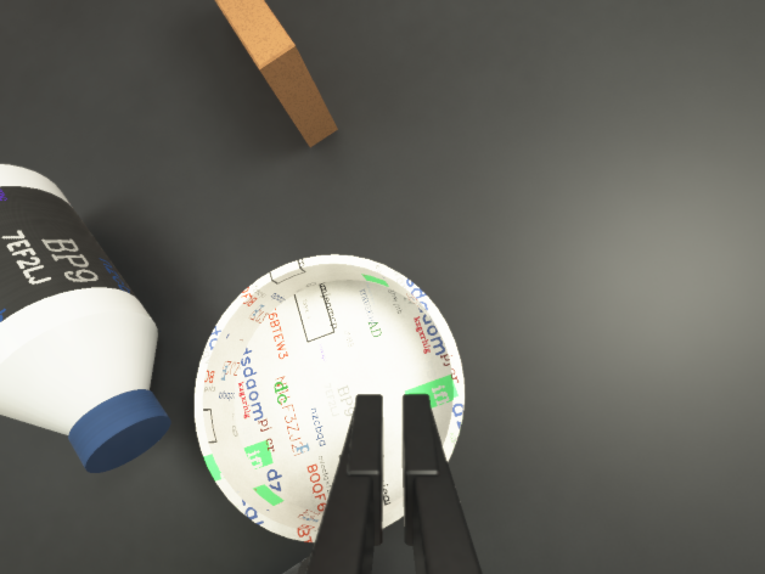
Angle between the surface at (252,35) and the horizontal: 0 deg
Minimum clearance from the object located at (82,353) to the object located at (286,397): 1.3 cm
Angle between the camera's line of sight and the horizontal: 71 deg
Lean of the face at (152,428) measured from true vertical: 0 deg
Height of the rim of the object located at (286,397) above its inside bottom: 2.2 cm
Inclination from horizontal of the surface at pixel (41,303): 31 deg
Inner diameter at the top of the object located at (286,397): 9.1 cm
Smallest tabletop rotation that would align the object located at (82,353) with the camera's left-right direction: 48 deg
